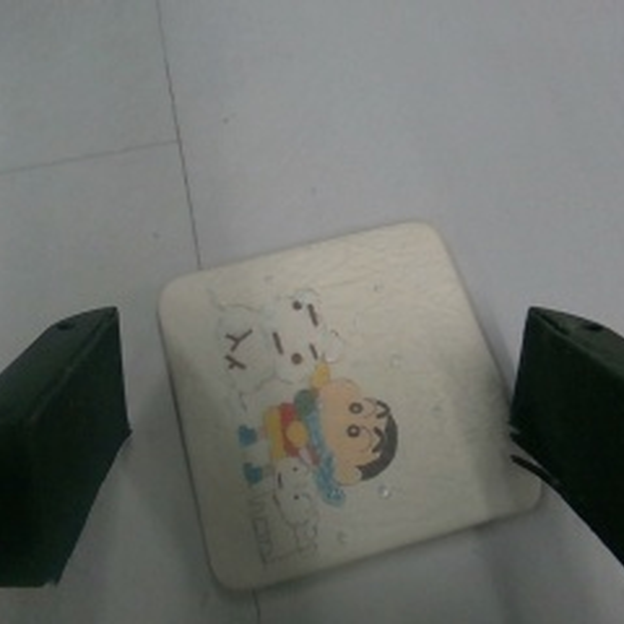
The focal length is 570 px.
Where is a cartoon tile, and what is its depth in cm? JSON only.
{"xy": [341, 386], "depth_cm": 10.1}
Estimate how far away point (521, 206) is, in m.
0.118
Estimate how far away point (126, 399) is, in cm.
10.8
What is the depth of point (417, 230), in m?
0.112
